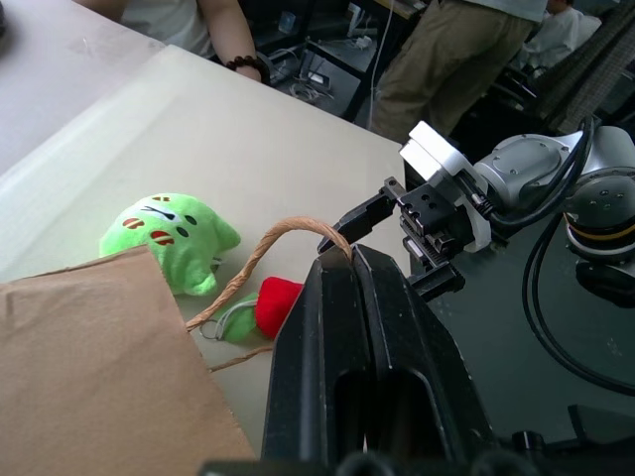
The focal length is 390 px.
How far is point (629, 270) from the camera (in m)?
0.28
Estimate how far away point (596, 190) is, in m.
0.26
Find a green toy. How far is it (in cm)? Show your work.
Pixel: (186, 235)
Edges: (122, 213), (213, 260)
Size in pixels = √((213 - 122)² + (260 - 213)²) = 102 px
Real size ≈ 6.6 cm
Distance = focal length · real size / size in pixels = 390 · 6.6 / 102 = 25.2 cm
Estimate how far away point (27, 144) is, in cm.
32.1
